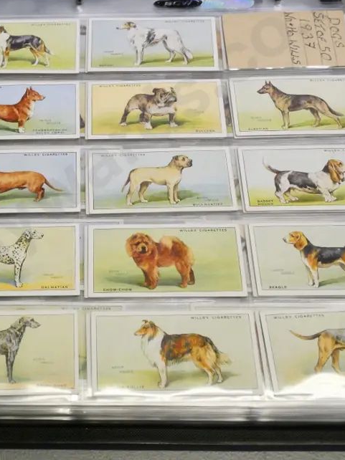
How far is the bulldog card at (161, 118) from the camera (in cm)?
36.1
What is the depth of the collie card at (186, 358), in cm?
29.3
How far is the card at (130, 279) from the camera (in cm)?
31.6
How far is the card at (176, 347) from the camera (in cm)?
29.3
